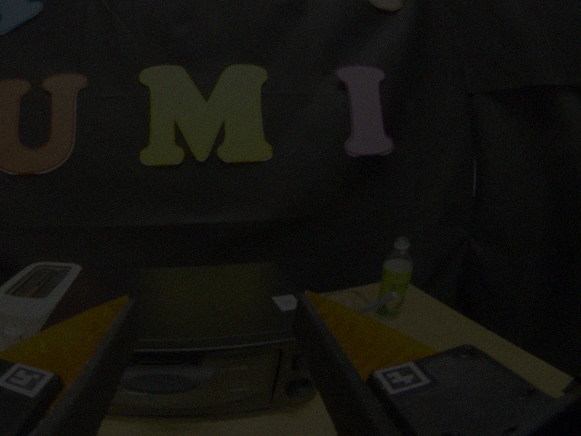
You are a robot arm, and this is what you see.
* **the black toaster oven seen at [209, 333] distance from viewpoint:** 303mm
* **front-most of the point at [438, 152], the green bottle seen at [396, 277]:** The green bottle seen at [396, 277]
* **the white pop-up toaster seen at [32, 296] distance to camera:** 349mm
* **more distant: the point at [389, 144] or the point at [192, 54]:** The point at [389, 144]
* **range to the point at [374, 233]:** 928mm
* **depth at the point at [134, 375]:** 240mm
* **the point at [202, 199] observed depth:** 760mm
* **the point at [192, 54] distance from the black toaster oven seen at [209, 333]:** 782mm
